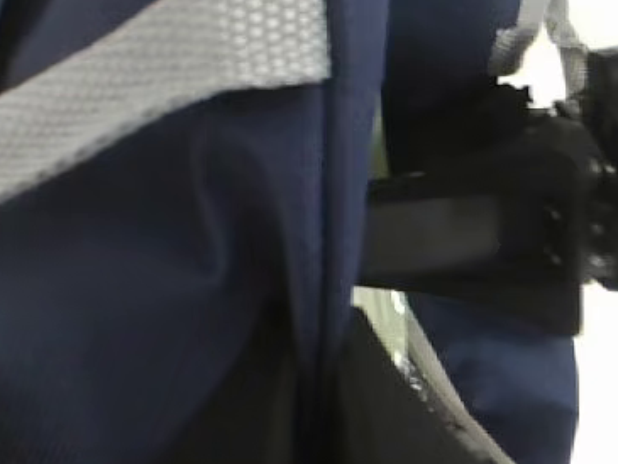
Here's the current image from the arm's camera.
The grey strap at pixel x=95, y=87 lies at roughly 10 centimeters from the camera.
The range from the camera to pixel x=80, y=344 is 13 centimeters.
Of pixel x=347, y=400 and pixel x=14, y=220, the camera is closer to pixel x=347, y=400.
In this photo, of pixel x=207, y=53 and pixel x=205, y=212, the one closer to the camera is pixel x=207, y=53.
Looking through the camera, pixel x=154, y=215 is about 13 centimeters away.
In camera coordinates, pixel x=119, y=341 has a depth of 13 centimeters.
